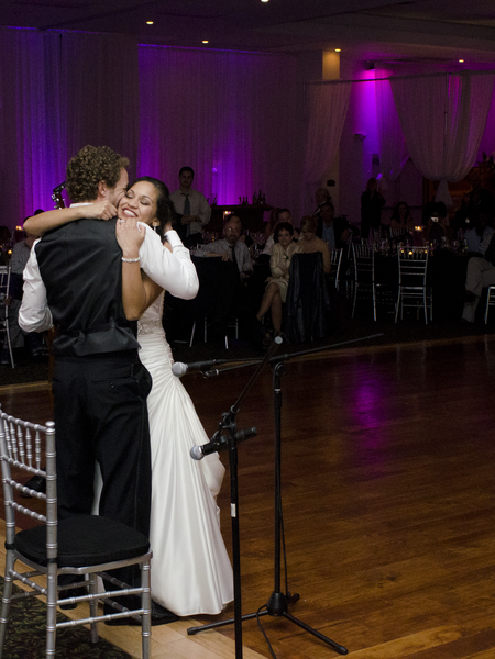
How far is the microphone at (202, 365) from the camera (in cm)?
247.7
